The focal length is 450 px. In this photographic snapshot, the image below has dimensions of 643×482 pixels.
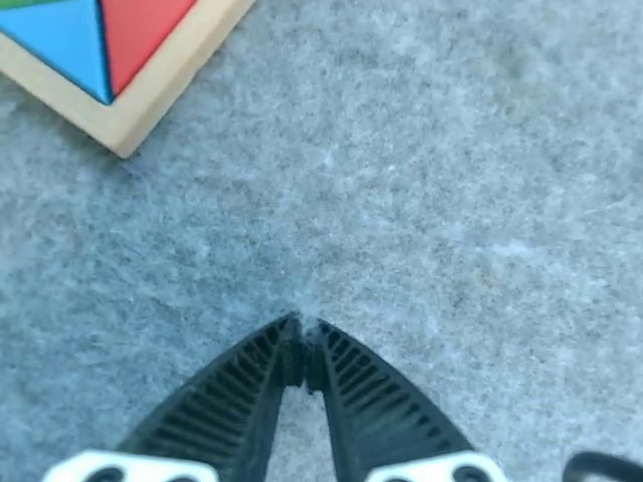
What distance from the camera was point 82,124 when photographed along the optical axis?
131 millimetres

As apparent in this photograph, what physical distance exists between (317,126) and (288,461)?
3.94 inches

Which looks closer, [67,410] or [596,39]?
[67,410]

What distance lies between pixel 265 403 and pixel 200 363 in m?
0.04

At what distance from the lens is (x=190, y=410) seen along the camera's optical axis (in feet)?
0.29

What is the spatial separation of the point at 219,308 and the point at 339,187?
5.2 centimetres

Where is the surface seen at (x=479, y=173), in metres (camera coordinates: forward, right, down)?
(0.143, 0.046, -0.021)

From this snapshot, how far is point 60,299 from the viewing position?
133mm

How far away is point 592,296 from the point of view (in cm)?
14.0

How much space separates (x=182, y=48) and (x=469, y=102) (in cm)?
9.0

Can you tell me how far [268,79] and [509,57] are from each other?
7.9 cm

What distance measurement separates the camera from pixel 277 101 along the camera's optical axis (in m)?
0.14

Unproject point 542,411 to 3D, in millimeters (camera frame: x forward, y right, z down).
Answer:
(135, 62, 50)

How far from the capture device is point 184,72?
0.14m

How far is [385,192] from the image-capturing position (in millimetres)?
141

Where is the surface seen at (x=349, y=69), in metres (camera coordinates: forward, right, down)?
(0.146, 0.005, -0.055)

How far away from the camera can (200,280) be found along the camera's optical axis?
136mm

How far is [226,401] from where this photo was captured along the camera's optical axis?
0.303ft

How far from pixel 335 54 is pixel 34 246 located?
10.9 centimetres
